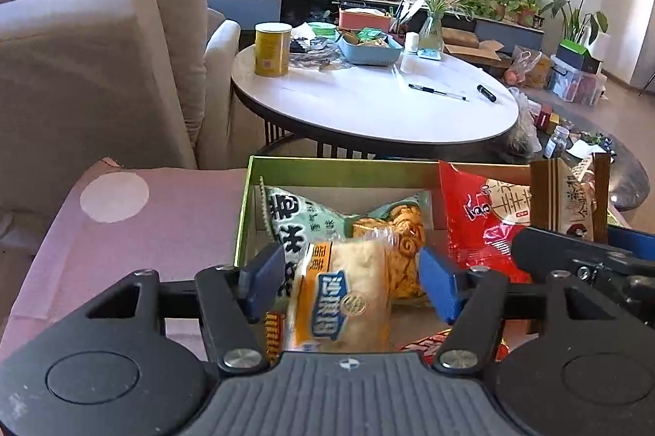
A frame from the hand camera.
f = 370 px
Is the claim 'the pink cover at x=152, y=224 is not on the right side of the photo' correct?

yes

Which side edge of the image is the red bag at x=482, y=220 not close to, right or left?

left

